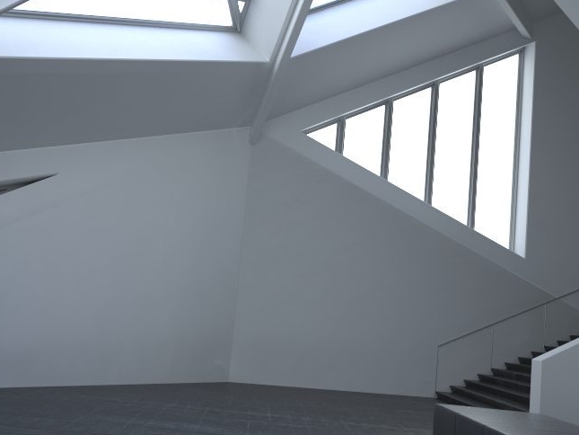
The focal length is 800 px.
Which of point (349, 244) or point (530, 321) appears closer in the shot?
point (349, 244)

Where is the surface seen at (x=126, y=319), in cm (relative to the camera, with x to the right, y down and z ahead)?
(-313, 195, 1511)

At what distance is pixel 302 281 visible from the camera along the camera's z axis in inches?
750

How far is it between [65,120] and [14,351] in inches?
156

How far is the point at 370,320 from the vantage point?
768 inches

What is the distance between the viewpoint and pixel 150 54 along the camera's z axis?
1401 cm

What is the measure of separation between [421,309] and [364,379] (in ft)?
7.49

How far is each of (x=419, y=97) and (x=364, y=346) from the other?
6729mm

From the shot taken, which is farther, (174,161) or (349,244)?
(349,244)

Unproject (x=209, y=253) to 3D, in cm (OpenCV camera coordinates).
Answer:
(-177, 80, 1752)

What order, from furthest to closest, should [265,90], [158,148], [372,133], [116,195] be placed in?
[372,133]
[265,90]
[158,148]
[116,195]

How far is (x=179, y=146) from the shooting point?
16569 millimetres

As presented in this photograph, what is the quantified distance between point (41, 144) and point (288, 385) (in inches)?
335

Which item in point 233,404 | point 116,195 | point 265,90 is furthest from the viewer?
point 265,90

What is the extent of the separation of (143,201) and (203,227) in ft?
6.92

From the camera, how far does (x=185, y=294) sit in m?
16.8

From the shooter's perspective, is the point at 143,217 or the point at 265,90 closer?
the point at 143,217

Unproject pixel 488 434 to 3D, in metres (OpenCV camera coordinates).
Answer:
(2.12, 2.31, 8.67)

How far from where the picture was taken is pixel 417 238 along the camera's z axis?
66.1 feet

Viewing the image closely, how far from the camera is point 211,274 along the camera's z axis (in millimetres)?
17589

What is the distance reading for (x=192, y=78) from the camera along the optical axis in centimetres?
1536

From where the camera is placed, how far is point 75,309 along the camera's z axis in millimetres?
13932

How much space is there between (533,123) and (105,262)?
12522 mm
